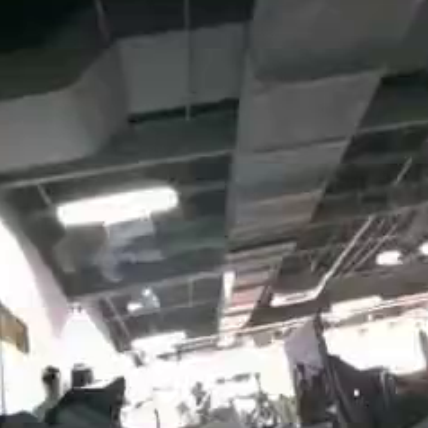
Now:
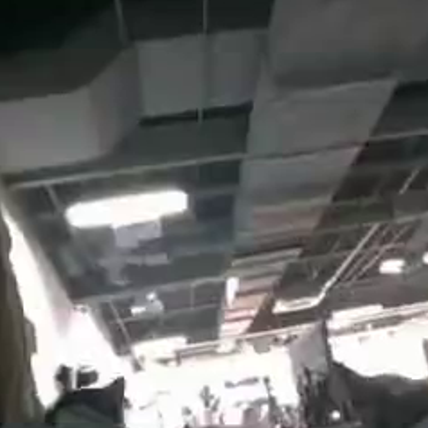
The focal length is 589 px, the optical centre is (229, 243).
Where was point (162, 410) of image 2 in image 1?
[158, 408]
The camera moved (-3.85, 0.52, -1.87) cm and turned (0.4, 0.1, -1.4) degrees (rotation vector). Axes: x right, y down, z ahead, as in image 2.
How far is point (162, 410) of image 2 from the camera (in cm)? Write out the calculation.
In image 1: (158, 408)
Lens distortion: small
Corrected for the turn = (158, 408) rotated by (-0.4, -0.1, 1.4) degrees = (153, 411)
Shift in x = 153 − 162 = -9 px, too small to triangulate
Depth by eye ≈ 329.9 cm
